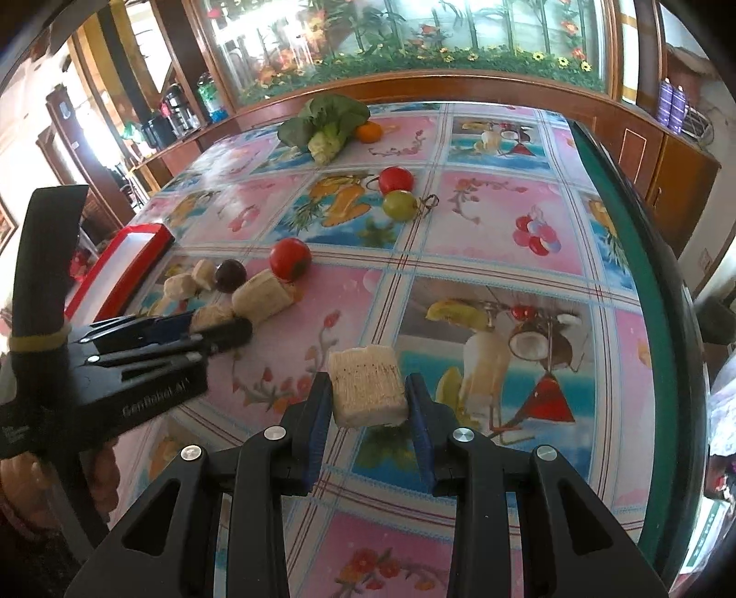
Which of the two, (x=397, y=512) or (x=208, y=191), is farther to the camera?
(x=208, y=191)

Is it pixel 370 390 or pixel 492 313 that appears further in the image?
pixel 492 313

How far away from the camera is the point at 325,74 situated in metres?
0.91

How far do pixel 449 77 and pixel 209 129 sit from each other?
119.5 centimetres

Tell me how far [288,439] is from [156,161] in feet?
7.93

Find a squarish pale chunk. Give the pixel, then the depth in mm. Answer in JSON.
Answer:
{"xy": [369, 391], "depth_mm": 100}

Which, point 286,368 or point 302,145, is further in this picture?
point 302,145

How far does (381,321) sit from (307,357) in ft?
0.16

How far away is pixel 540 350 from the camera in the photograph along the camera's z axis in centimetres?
13.6

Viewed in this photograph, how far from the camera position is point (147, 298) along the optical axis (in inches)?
9.79

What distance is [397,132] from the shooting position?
33.4cm

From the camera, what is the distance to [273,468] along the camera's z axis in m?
0.06

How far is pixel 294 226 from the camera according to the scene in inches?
9.81

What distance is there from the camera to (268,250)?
0.24 metres

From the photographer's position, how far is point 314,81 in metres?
0.95

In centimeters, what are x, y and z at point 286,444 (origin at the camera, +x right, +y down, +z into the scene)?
(-2.2, 3.8, 7.0)

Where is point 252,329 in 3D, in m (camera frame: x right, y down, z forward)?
(-0.077, 0.015, 0.182)

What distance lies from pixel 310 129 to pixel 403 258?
0.757ft
